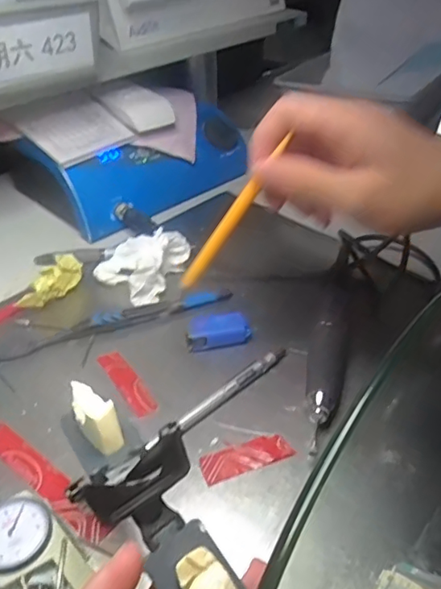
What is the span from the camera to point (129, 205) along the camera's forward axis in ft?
1.70

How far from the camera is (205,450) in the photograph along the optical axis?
0.32 metres

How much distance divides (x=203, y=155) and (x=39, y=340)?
0.903 ft

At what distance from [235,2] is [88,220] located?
363mm

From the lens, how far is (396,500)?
30.1 cm

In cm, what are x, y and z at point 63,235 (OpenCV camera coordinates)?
(-15.7, -5.9, 54.8)

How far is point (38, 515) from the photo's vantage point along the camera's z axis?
28.3 centimetres

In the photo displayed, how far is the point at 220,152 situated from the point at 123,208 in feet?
0.46

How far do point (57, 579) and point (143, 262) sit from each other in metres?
0.24

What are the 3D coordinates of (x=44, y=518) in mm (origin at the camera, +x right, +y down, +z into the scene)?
(-91, 116, 282)

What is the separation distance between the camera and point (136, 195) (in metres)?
0.54

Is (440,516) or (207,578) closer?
(207,578)

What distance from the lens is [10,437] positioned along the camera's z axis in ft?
1.10

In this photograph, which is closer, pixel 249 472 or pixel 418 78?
pixel 249 472

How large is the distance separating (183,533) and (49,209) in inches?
17.34

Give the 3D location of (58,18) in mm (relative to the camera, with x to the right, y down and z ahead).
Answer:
(-125, -213, 425)

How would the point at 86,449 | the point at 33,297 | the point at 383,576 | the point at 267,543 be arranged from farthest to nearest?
the point at 33,297 → the point at 267,543 → the point at 383,576 → the point at 86,449

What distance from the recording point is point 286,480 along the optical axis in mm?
310

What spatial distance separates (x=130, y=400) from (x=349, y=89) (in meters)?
0.54

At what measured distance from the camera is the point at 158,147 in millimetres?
548

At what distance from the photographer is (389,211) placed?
29.9cm

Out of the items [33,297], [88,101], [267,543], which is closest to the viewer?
[267,543]

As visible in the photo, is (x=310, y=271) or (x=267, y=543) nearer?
(x=267, y=543)
